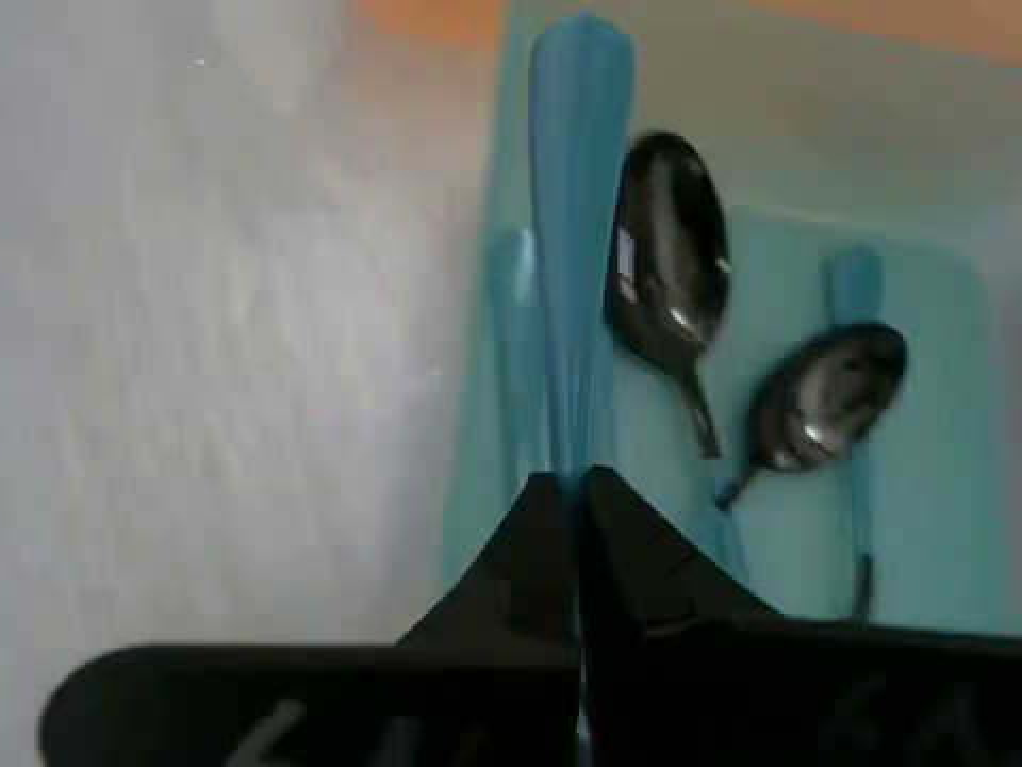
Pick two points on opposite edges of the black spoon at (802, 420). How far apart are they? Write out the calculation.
True size ~ 7.3 cm
Edges: (718, 505), (894, 329)
Size in the image = sqrt((894 - 718)**2 + (505 - 329)**2) = 249 px
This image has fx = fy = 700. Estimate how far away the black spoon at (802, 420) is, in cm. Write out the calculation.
Depth = focal length * true size / size in the image = 700 * 7.3 / 249 = 20.5 cm
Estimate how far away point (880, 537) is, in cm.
20.0
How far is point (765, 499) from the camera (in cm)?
20.0
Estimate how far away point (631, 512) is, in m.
0.090
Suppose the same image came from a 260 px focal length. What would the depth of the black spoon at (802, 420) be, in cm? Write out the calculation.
Depth = focal length * true size / size in the image = 260 * 7.3 / 249 = 7.6 cm
